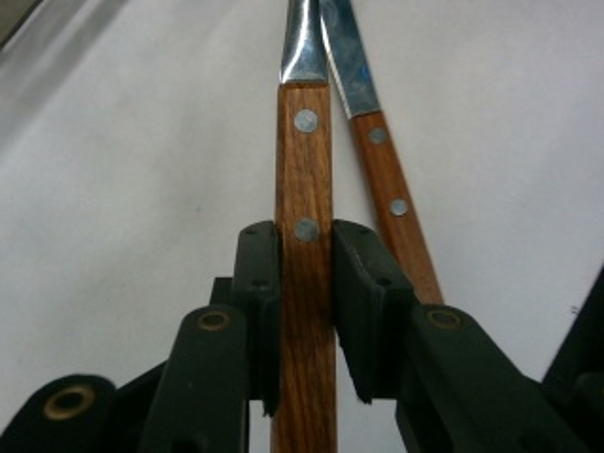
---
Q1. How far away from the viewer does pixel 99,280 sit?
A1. About 5.4 in

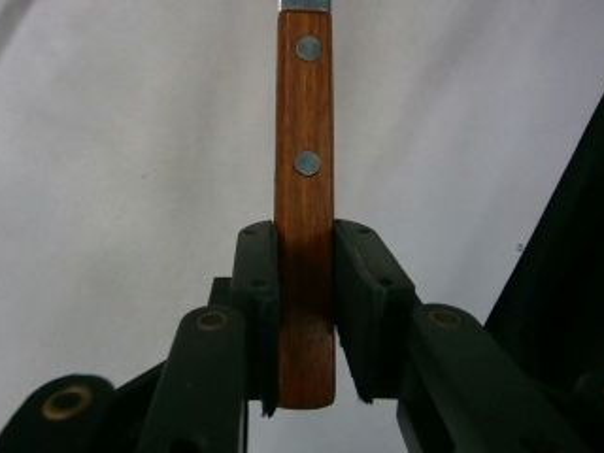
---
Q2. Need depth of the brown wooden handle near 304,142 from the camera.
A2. About 3.4 in

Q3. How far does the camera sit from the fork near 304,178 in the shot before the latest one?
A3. About 3.4 in

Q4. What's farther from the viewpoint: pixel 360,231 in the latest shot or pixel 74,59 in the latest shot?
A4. Pixel 74,59 in the latest shot

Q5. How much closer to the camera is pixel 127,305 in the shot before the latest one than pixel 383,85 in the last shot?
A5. 1.0 in

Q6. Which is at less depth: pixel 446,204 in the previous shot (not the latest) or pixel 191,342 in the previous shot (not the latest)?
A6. Pixel 191,342 in the previous shot (not the latest)

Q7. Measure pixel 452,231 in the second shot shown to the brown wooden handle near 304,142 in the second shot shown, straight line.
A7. About 4.1 in

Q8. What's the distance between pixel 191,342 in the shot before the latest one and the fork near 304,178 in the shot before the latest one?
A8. About 1.6 in

